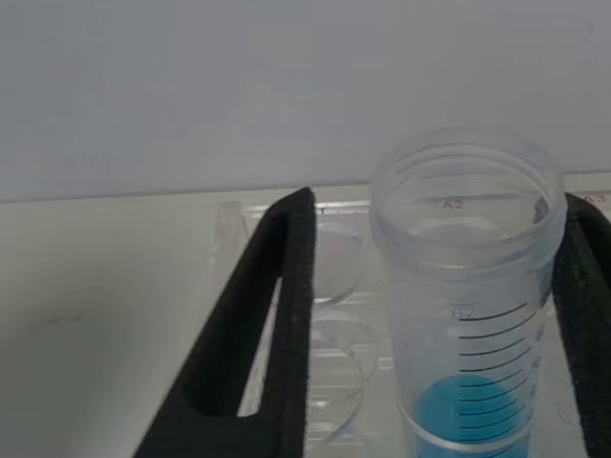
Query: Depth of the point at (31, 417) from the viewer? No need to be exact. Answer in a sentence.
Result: It's roughly 25 centimeters from the lens.
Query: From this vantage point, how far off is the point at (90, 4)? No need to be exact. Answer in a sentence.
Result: The depth is 26 centimeters.
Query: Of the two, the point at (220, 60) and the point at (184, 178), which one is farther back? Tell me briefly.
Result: The point at (184, 178), I'd say.
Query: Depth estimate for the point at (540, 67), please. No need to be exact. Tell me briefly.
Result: Maybe 26 centimeters.
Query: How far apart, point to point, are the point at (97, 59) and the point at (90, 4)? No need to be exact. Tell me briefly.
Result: Best guess: 2 centimeters.
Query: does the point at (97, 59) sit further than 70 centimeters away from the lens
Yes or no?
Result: no
